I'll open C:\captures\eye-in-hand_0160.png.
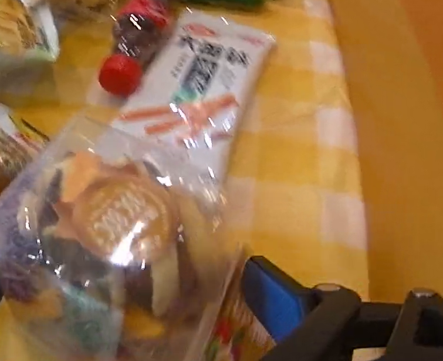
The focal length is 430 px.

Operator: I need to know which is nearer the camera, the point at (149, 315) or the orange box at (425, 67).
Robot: the point at (149, 315)
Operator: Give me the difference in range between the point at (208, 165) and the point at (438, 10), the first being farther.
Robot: approx. 5.1 cm
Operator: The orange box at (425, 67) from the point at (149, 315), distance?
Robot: approx. 13.8 cm
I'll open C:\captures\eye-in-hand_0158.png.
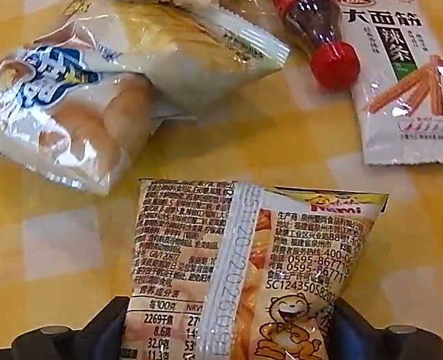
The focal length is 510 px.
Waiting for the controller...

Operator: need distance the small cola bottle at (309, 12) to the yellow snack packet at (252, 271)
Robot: approx. 14.9 cm
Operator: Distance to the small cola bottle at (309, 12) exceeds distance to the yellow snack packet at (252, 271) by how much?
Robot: approx. 10.1 cm
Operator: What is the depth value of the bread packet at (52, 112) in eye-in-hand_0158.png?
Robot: approx. 17.5 cm
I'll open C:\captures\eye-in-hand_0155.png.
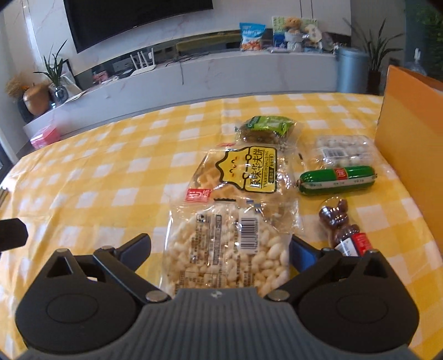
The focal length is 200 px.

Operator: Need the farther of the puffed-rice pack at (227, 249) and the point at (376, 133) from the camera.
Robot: the point at (376, 133)
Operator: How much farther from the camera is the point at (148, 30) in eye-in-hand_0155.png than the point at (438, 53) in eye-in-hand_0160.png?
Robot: 106.2 cm
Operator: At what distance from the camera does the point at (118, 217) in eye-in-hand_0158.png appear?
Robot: approx. 19.2 cm
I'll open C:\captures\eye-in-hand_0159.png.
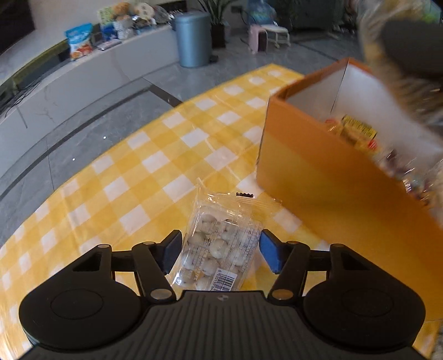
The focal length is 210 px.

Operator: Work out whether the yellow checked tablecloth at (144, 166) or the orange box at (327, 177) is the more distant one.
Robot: the yellow checked tablecloth
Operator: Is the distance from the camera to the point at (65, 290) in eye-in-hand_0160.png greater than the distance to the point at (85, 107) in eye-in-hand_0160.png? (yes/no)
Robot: no
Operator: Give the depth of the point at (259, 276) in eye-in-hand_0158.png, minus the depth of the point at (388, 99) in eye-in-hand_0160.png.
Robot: -6.6 cm
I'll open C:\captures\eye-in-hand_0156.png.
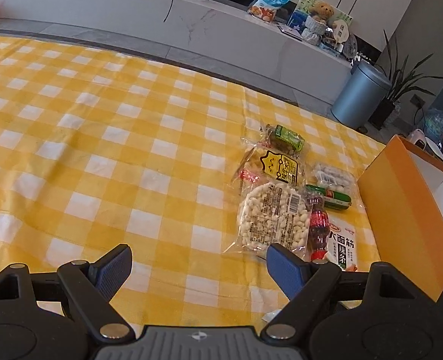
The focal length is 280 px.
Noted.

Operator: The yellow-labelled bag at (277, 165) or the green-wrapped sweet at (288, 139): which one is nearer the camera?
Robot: the yellow-labelled bag
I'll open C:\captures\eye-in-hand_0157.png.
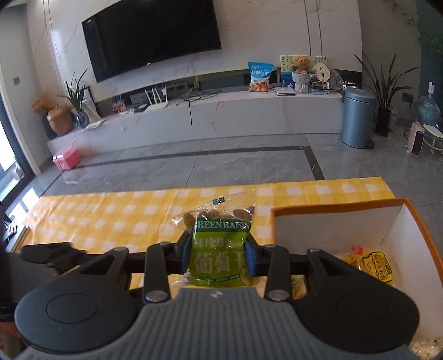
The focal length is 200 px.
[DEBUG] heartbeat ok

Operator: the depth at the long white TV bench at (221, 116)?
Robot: approx. 145.3 cm
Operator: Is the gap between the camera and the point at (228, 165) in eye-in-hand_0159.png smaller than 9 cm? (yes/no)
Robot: no
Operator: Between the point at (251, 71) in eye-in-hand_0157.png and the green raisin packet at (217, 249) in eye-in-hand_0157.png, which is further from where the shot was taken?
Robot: the point at (251, 71) in eye-in-hand_0157.png
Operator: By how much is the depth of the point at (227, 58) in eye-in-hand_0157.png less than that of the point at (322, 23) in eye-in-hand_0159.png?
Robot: 66.6 cm
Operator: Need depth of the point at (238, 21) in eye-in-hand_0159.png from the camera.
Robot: approx. 163.8 cm
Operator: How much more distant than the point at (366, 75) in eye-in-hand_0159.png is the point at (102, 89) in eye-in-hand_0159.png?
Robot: approx. 87.6 cm
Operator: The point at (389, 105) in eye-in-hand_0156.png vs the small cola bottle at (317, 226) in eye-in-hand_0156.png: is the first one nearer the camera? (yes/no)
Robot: no
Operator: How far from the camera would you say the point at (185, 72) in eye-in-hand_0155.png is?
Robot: approx. 126.7 cm
